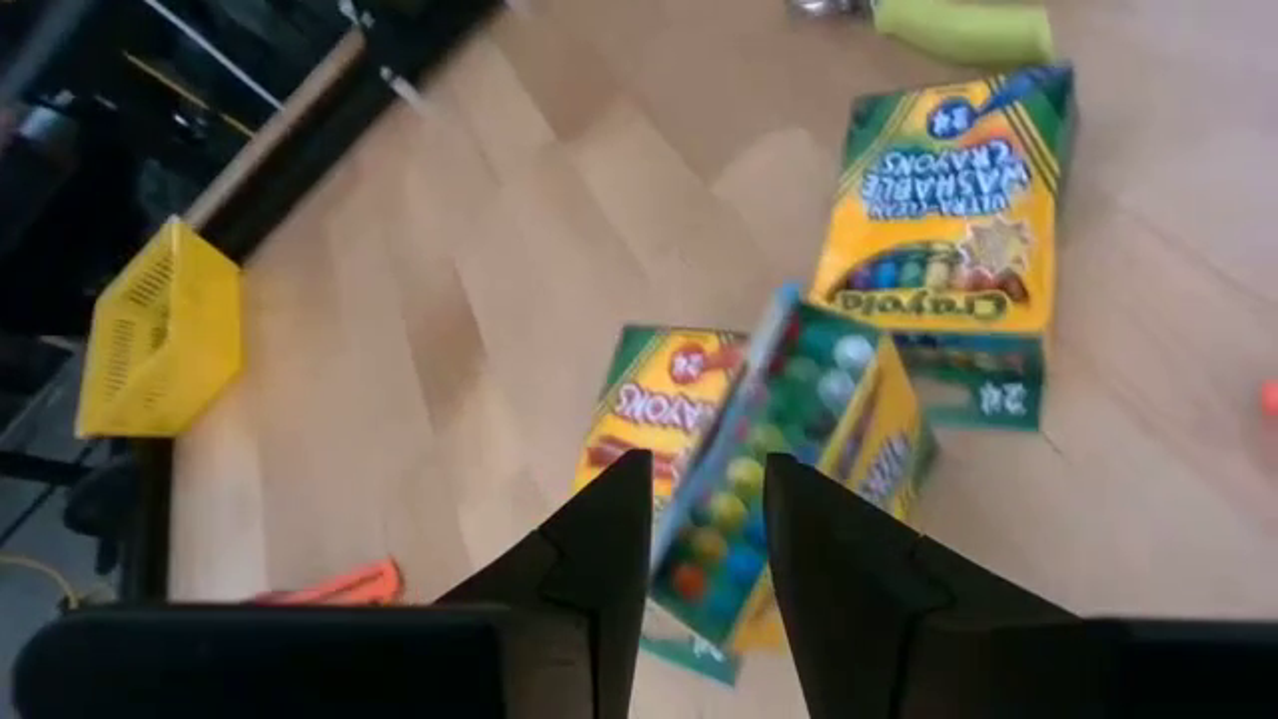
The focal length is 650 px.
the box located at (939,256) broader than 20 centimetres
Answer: no
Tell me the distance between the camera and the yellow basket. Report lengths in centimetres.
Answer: 44.1 centimetres
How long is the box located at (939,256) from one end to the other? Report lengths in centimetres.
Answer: 10.3 centimetres
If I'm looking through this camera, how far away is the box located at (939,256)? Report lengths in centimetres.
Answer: 20.5 centimetres
